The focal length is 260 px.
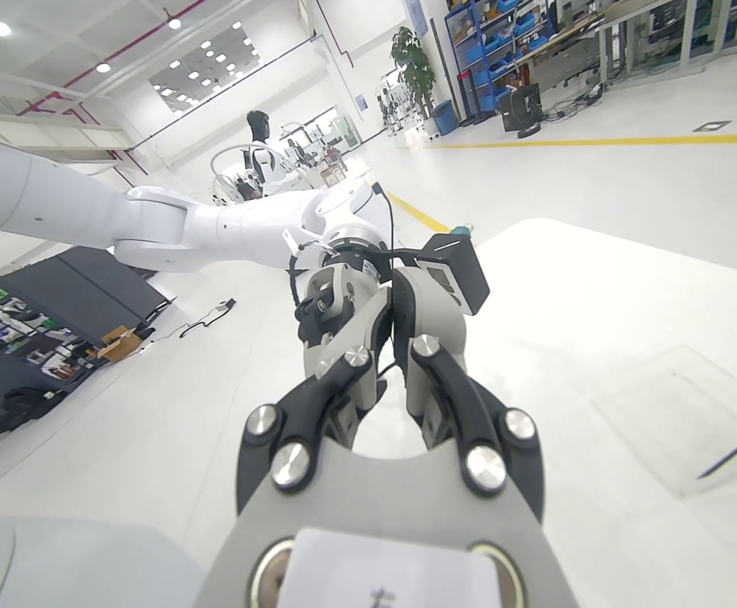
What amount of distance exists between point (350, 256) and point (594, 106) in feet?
12.451

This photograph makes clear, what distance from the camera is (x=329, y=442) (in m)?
0.063

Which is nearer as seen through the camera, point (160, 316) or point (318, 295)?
point (318, 295)

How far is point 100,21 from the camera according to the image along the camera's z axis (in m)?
3.991

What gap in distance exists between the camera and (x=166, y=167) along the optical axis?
5.741 metres

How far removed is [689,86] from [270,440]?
367.5 centimetres

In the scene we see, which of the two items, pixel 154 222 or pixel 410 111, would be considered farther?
pixel 410 111

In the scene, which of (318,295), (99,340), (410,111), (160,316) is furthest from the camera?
(410,111)

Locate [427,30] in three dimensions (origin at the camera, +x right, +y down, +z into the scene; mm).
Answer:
(581, -4019, 4061)

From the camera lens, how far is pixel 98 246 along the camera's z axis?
1.087 ft

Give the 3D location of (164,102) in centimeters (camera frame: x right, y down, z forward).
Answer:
(-474.5, -382.8, 538.0)

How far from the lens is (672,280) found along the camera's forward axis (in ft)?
1.126

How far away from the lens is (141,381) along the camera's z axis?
2541 mm

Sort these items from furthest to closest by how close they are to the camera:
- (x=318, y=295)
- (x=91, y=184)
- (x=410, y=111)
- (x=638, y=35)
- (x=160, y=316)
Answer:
(x=410, y=111), (x=160, y=316), (x=638, y=35), (x=91, y=184), (x=318, y=295)

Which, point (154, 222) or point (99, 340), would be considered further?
point (99, 340)

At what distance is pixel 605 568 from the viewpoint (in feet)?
0.634

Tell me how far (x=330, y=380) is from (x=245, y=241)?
1.021ft

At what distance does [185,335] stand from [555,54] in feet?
18.192

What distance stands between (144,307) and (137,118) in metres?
4.467

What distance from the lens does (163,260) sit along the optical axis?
35.7 cm

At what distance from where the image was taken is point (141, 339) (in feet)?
11.705

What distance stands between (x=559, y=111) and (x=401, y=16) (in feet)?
13.217

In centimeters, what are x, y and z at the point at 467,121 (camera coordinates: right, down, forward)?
(136.9, -291.4, 457.4)
